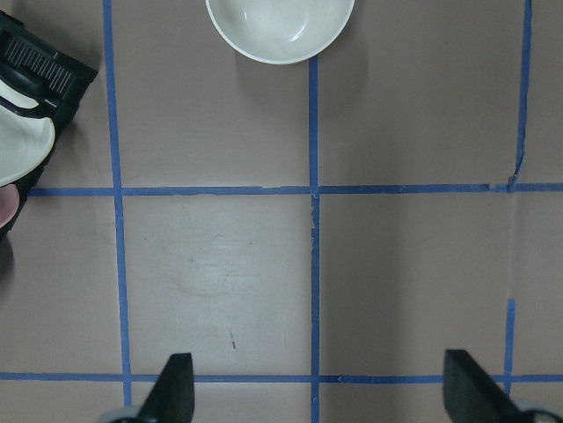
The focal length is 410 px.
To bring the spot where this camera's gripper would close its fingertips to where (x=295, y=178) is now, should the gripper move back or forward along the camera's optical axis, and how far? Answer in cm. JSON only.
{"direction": "forward", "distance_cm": 32.8}

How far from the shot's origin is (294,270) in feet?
1.645

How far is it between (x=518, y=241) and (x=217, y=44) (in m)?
0.426

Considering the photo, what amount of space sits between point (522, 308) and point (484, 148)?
0.664 ft

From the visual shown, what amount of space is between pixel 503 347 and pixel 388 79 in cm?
35.7

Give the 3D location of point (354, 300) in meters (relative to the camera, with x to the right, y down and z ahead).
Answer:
(0.087, 0.107, 0.503)

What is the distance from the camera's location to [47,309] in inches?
20.28

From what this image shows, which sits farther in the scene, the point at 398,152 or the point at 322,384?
the point at 322,384

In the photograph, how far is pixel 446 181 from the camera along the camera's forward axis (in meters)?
0.483

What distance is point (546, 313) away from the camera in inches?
19.65

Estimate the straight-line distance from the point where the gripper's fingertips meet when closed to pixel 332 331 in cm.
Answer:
36.3

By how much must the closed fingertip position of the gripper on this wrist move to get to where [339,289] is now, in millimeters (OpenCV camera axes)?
(56, 36, 342)

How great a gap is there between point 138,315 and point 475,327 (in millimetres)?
419

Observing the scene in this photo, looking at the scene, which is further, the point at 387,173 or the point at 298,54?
the point at 387,173

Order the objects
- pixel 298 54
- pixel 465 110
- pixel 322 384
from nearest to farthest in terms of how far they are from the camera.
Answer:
pixel 298 54
pixel 465 110
pixel 322 384

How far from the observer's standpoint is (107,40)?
0.477 m

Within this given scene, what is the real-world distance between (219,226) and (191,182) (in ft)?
0.207

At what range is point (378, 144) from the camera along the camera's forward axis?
1.579ft

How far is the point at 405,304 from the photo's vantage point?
1.647ft

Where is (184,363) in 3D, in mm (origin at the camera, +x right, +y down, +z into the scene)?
(-33, 50, 136)

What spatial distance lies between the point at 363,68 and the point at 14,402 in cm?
61.1

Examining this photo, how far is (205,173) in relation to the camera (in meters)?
0.491

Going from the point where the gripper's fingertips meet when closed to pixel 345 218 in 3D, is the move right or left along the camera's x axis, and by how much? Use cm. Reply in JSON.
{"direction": "right", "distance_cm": 6.2}

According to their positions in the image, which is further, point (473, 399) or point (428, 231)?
point (428, 231)

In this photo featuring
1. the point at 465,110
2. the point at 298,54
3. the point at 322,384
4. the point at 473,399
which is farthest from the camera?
the point at 322,384

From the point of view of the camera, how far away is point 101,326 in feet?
1.691

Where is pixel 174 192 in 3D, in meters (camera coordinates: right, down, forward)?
(-0.132, -0.025, 0.494)
